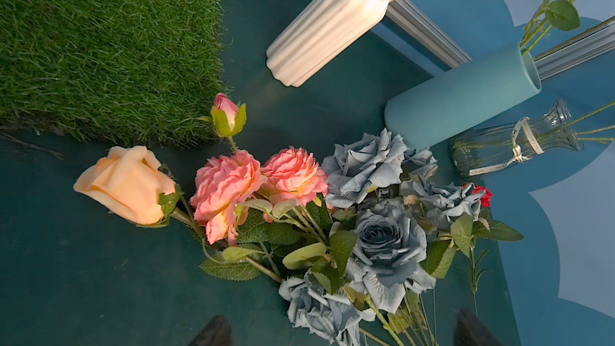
1. Measured against the blue vase seen at (456, 100), does the peach rosebud seen at (124, 182) sit left or right in the frame?
left
2. The peach rosebud seen at (124, 182) is the target. Does the blue vase seen at (456, 100) need to go farther from the camera or closer to it to reach it? Answer with one word.
closer
3. In the image, should the peach rosebud seen at (124, 182) move up or down to reach the blue vase seen at (456, 100)?
up
